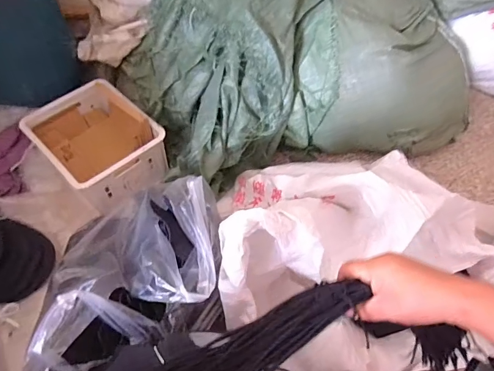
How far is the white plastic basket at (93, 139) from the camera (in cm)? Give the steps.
Edges: (64, 96), (145, 187)
True span: about 31.3 cm
Apparent span = sqrt((145 - 64)^2 + (187 - 96)^2) = 122 px
Focal length: about 380 px
Depth = focal length * true span / apparent span = 380 * 31.3 / 122 = 97.5 cm
